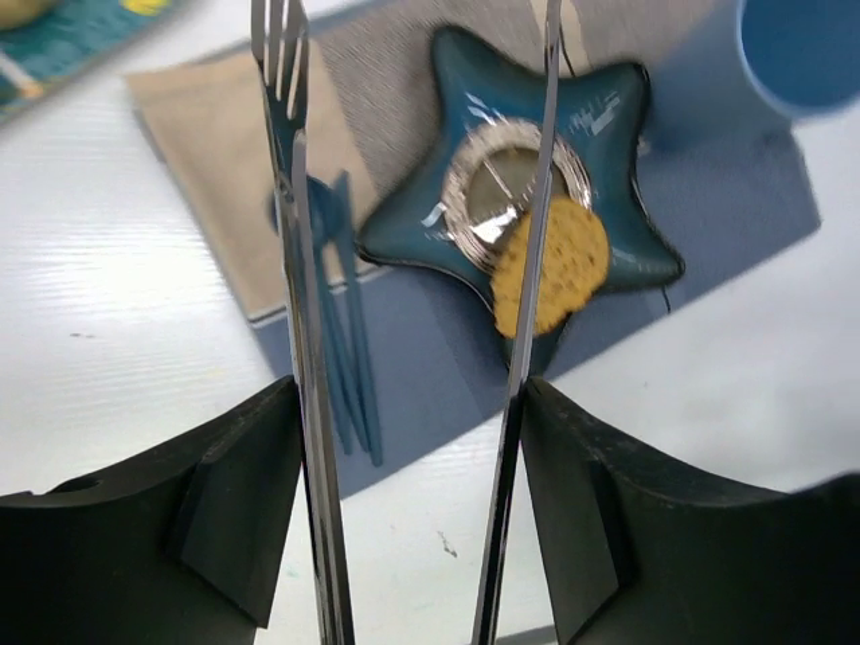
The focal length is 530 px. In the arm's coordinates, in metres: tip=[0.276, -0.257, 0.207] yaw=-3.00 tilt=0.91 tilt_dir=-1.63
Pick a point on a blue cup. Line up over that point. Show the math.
Blue cup: pixel (742, 93)
Spot straight below the gripper: (349, 353)
Gap right in the picture ~ 0.186 m
Gap up in the picture ~ 0.135 m
Picture right, in the arm's axes = (cos(yaw), sin(yaw)) = (cos(-3.00), sin(-3.00)) = (-0.990, -0.141)
Picture up, in the arm's axes = (-sin(yaw), cos(yaw)) = (0.141, -0.990)
Move = gap right * picture right + gap up * picture up = 0.186 * (-0.990, -0.141) + 0.135 * (0.141, -0.990) = (-0.165, -0.160) m
Target = tip + move = (0.276, -0.257) + (-0.165, -0.160) = (0.111, -0.417) m
Length of the move = sqrt((-0.165)**2 + (-0.160)**2) = 0.230 m
Lined up already (within 0.02 m)? 0.230 >= 0.02, so no
